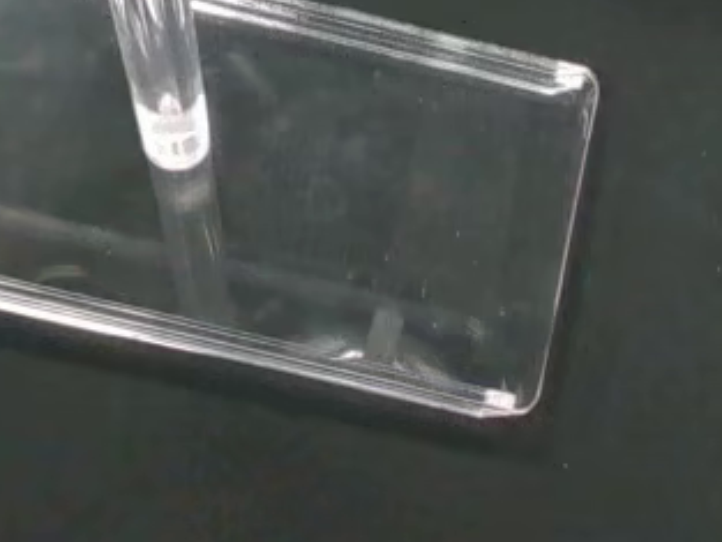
Estimate the real-world distance between the spot at [148, 220] and the spot at [510, 536]. Answer in mm. Roughly is fine. Digits only.
Answer: 114
What's the depth of the spot at [543, 344] in this frame? Answer in mm. Roughly is fine. Digits only.
Answer: 338
Please report the distance between the lens and the spot at [607, 70]. Answer in mm. Roughly is fine. Digits only.
Answer: 368
how far between the spot at [42, 395] and the spot at [467, 347]
Answer in mm. Roughly is fine. Digits only.
Answer: 98
